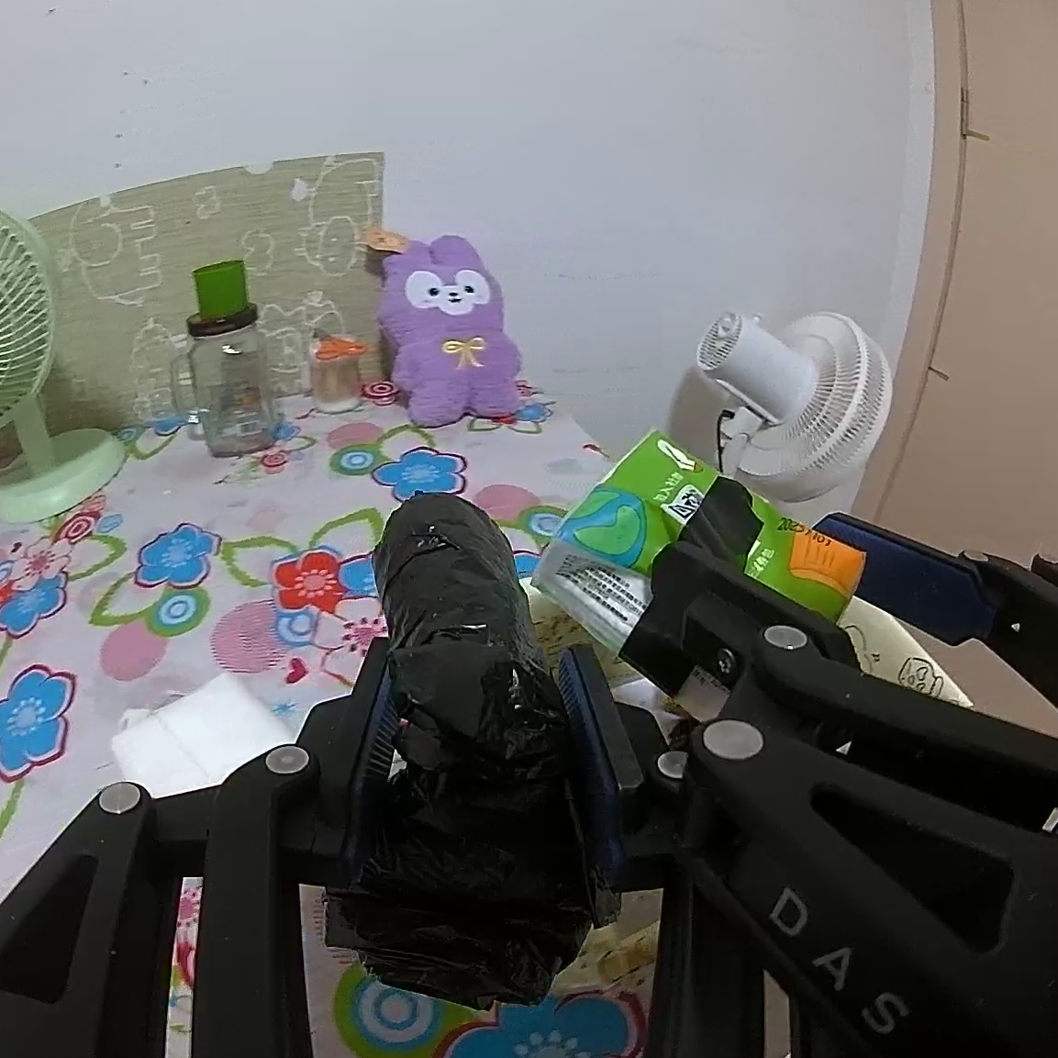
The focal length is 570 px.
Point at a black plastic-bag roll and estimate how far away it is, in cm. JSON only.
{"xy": [478, 893], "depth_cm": 7.1}
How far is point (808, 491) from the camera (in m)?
0.666
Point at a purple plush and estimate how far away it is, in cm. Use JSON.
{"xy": [458, 362], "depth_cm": 55.1}
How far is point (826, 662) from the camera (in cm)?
6.6
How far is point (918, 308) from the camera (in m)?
0.835
